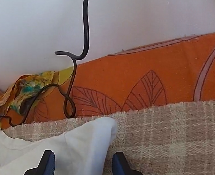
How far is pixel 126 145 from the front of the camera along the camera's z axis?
0.12 metres

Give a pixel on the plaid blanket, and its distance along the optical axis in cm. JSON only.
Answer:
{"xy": [203, 148], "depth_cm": 9.1}

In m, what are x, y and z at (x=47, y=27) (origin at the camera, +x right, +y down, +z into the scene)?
(-0.063, -0.067, 0.170)

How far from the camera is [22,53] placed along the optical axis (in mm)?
204

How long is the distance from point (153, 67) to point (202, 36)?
0.07 meters

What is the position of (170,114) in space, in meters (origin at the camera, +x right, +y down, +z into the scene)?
(0.046, 0.018, 0.117)

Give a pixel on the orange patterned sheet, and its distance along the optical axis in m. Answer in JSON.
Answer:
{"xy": [162, 82], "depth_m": 0.145}

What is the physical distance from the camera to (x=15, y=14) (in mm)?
153

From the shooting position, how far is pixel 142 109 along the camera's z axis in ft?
0.43

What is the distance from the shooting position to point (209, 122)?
9.9 centimetres

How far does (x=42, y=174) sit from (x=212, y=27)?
0.638 feet

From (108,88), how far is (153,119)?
0.205 ft

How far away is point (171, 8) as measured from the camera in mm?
139

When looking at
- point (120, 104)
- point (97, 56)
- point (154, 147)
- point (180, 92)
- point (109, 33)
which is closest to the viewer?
point (154, 147)

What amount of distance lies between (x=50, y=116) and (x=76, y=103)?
0.121ft

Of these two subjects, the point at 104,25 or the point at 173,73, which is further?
the point at 104,25

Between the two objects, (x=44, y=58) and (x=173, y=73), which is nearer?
(x=173, y=73)

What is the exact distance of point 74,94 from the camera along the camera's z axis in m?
0.19

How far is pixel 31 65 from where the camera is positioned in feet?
0.73
